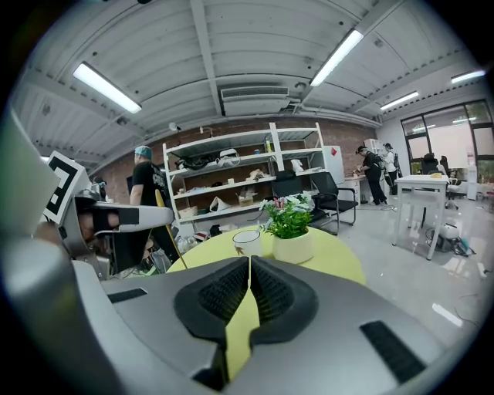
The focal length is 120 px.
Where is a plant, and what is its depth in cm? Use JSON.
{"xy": [290, 217], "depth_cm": 31.8}
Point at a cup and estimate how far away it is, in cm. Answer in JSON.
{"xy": [251, 247], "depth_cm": 31.5}
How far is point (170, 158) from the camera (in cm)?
239.6
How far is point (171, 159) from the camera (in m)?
2.400
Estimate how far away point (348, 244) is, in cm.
134.8
